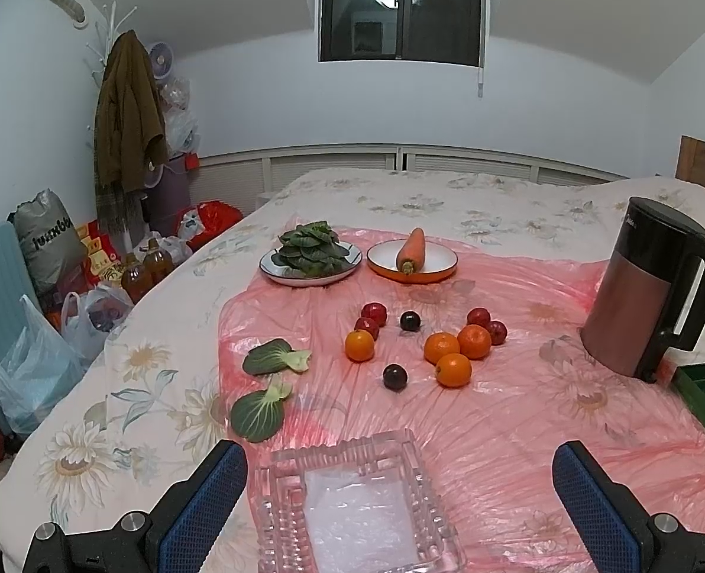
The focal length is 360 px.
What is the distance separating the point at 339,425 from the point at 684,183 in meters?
1.583

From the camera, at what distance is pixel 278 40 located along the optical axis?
69.62 inches

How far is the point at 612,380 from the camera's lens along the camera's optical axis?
0.374 metres

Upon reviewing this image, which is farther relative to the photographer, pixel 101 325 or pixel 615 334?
pixel 101 325

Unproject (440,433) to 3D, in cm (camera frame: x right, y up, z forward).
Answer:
(8.5, -14.2, 32.5)

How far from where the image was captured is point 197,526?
7.0 centimetres

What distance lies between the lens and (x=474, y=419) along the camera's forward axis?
335 mm

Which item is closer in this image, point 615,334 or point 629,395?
point 629,395

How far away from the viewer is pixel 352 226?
887 mm

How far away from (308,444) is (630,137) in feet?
8.392

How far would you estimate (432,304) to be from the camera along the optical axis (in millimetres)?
547

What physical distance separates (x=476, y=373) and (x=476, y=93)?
1.939 metres

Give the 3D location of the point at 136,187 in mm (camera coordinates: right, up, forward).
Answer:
(-1110, 539, 1583)

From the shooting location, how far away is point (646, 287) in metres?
0.355

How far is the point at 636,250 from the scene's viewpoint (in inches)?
14.20

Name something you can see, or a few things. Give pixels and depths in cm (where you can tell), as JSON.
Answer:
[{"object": "pink plastic sheet", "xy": [513, 412], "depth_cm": 33.7}, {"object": "glass tray", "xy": [356, 521]}]

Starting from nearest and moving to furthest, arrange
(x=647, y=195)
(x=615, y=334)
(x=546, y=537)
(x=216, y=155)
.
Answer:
(x=546, y=537)
(x=615, y=334)
(x=647, y=195)
(x=216, y=155)

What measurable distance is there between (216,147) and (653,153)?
282.1 cm
